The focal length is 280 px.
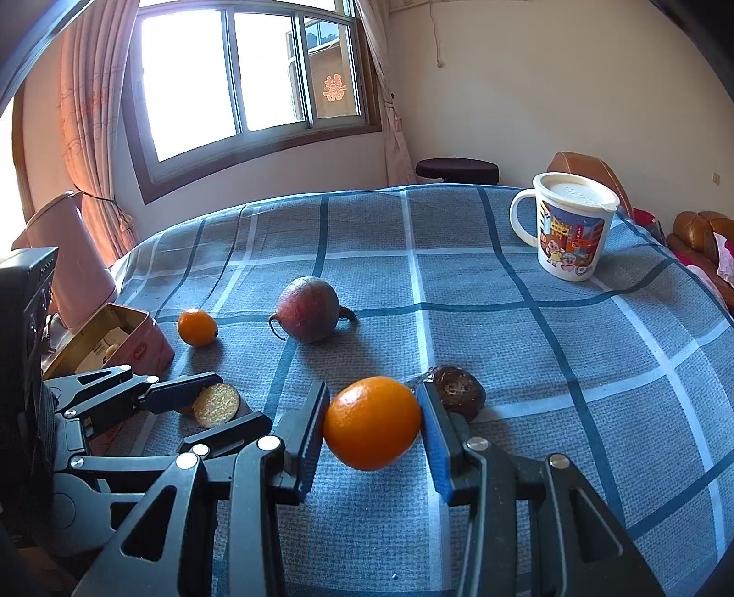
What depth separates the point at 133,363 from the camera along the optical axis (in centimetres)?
17.8

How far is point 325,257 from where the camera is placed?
32.4 centimetres

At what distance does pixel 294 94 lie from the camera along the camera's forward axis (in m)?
1.345

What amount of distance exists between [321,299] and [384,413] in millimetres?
120

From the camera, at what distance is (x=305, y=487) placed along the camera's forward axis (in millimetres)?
71

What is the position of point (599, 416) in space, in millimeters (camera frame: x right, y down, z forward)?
(153, 67, 132)

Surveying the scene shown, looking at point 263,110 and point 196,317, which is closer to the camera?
point 196,317

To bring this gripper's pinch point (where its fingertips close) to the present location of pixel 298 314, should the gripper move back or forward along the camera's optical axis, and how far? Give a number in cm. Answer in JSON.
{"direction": "forward", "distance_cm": 6.6}

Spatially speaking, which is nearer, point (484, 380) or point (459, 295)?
point (484, 380)

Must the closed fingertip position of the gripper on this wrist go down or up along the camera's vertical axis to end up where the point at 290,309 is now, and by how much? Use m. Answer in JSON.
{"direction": "up", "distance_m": 0.042}

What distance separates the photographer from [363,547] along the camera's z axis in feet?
0.335

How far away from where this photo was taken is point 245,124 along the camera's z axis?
1130 mm

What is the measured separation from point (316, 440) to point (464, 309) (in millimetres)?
180

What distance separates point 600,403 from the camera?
0.453 feet

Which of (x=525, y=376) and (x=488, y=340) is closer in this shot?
(x=525, y=376)

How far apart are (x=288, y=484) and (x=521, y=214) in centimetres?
34.6

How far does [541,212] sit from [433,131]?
2.332 m

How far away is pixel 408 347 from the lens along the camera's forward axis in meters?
0.204

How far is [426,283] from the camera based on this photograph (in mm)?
265

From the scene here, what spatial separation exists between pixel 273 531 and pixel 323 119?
2075 millimetres

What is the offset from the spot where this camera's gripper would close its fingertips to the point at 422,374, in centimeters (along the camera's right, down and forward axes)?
(3.3, 0.1, 5.0)

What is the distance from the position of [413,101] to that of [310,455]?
265.8 cm

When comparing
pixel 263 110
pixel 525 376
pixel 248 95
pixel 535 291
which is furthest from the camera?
pixel 263 110

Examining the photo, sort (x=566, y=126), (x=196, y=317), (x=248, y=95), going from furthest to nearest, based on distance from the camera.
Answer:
(x=566, y=126)
(x=248, y=95)
(x=196, y=317)

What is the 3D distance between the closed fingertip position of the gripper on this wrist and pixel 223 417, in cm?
8.6

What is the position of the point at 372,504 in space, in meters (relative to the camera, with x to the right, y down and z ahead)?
(0.001, 0.096, 0.121)

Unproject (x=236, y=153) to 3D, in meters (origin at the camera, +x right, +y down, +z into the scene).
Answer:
(-0.665, -0.808, 1.114)
